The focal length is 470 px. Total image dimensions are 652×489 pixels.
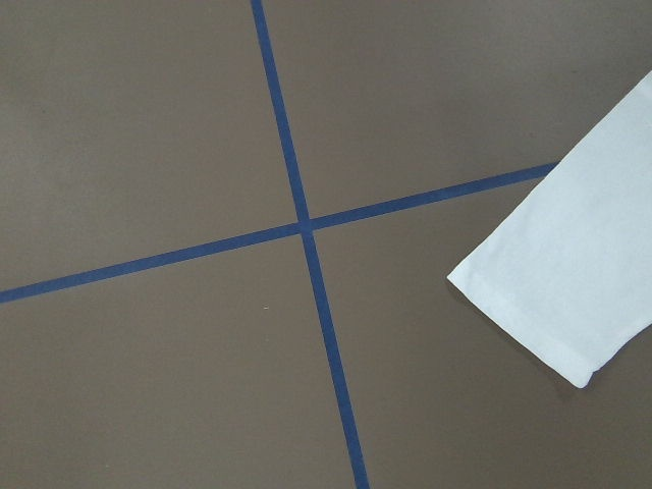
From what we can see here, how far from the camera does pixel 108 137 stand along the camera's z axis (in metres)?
0.424

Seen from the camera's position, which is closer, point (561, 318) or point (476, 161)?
point (561, 318)

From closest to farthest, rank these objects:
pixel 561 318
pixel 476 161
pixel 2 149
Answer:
1. pixel 561 318
2. pixel 476 161
3. pixel 2 149

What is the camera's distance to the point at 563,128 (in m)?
0.402

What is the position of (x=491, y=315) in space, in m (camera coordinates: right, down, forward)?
(0.131, 0.054, 0.378)

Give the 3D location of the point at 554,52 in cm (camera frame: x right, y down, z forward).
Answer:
(20.0, -17.1, 41.4)

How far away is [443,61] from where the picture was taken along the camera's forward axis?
41.8 centimetres

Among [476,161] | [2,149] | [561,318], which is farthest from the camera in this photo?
[2,149]

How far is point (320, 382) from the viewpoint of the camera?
0.377 metres

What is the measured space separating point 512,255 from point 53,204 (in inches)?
15.56

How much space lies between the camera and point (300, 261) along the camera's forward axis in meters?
0.395

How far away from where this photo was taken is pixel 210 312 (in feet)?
1.286

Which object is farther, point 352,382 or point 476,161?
point 476,161

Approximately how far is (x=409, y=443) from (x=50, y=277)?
328 mm

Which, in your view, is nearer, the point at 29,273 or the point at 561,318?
the point at 561,318

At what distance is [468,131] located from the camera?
40.6cm

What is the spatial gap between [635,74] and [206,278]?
1.336ft

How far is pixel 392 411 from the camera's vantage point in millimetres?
370

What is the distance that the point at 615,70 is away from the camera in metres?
0.408

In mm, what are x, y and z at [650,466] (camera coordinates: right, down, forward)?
(244, 165, 353)

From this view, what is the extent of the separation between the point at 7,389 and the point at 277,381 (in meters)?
0.226

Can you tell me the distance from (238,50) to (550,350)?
14.55 inches

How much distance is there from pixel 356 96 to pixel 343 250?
5.43 inches
